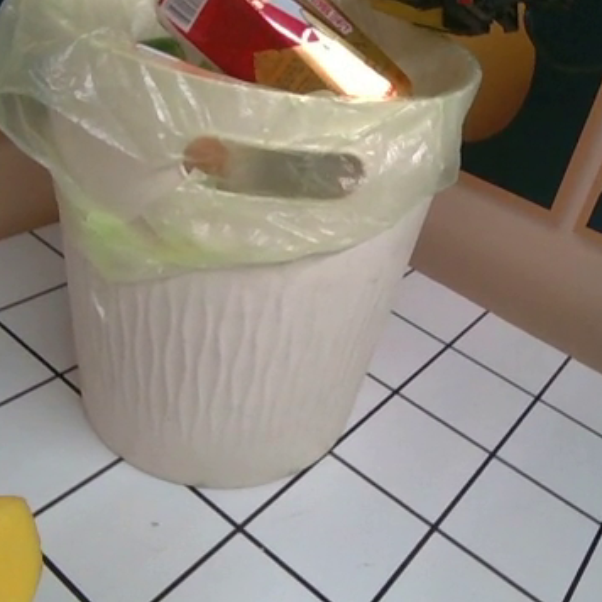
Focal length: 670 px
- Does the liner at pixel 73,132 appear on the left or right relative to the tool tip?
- left
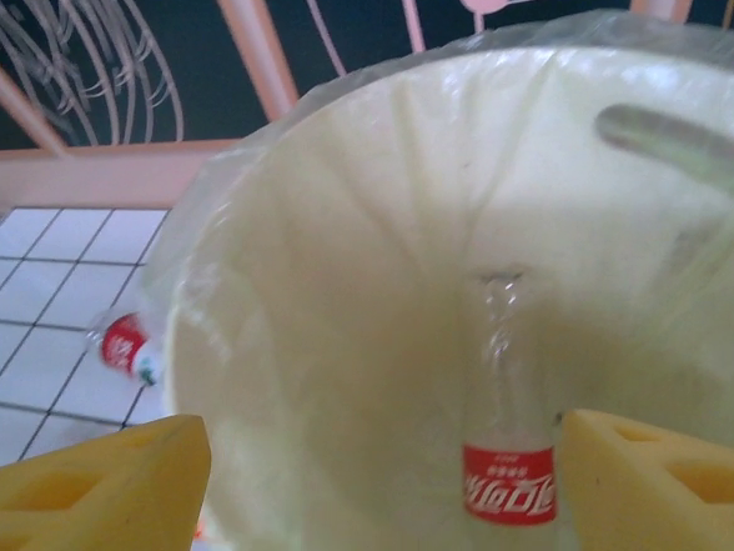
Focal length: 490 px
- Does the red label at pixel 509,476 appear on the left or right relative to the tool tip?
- right
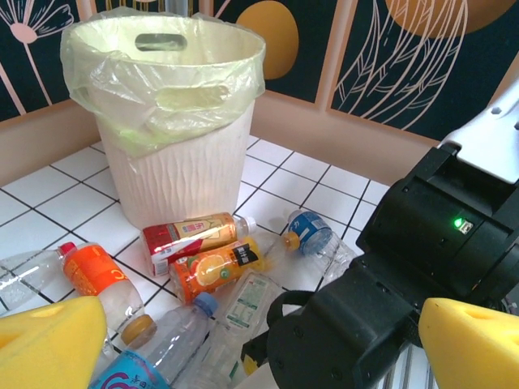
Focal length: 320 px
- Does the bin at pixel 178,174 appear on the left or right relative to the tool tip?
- left
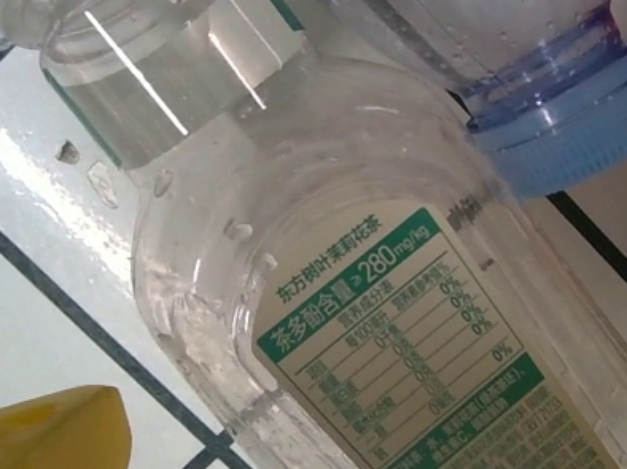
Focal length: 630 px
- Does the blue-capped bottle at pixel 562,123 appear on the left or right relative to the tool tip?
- right
